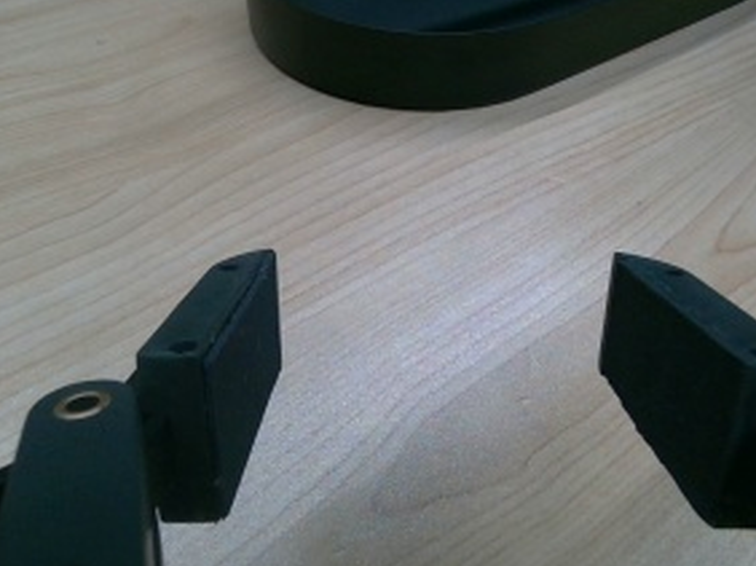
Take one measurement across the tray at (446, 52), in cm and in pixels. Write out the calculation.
Physical size ≈ 19.0 cm
Edges: (253, 24), (684, 24)
Size in the image = 684 - 253 = 431 px
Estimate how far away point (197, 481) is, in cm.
7.1
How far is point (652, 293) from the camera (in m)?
0.087
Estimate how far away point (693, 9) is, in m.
0.261
